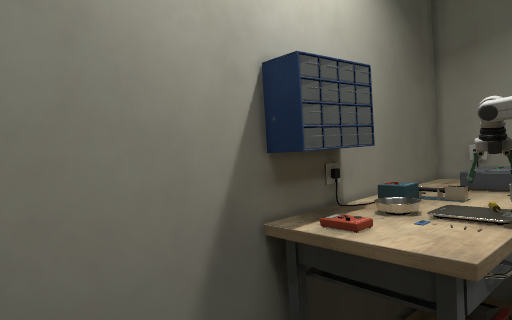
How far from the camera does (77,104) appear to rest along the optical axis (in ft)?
2.578

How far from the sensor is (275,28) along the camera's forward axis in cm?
119.5

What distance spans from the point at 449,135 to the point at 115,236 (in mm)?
1878

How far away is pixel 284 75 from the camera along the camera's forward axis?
1.072m

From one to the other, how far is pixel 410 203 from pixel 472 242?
413 mm

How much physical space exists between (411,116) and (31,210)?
1734mm

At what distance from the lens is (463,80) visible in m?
1.917

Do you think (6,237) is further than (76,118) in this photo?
No

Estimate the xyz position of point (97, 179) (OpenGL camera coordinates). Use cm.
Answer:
(-36.9, -4.5, -81.1)

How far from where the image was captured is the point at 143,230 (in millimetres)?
881

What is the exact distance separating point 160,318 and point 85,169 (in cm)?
43.1

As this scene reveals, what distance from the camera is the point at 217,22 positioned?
1.038 m

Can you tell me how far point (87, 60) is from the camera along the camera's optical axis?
801mm

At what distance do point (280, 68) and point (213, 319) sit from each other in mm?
778

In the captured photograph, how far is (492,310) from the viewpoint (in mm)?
1620

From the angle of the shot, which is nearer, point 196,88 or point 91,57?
point 91,57

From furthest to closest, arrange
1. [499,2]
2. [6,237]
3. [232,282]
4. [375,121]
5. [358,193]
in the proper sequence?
[499,2]
[375,121]
[358,193]
[232,282]
[6,237]

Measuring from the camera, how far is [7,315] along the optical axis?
2.284ft

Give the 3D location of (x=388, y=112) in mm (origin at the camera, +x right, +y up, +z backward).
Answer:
(640, 229, -1682)

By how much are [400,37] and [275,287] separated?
1.383 meters

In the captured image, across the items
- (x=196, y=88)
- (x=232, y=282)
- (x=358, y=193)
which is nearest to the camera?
(x=196, y=88)

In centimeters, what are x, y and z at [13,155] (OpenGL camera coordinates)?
(-49.2, 0.9, -70.7)

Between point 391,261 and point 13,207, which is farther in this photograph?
point 391,261
